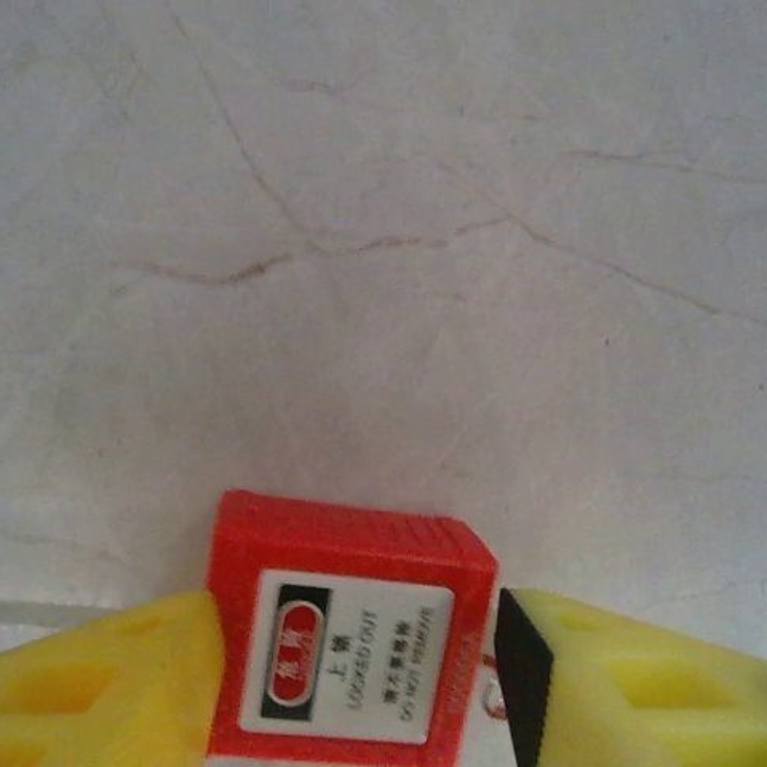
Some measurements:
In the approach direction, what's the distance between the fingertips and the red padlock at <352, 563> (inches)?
Roughly 0.2 inches.
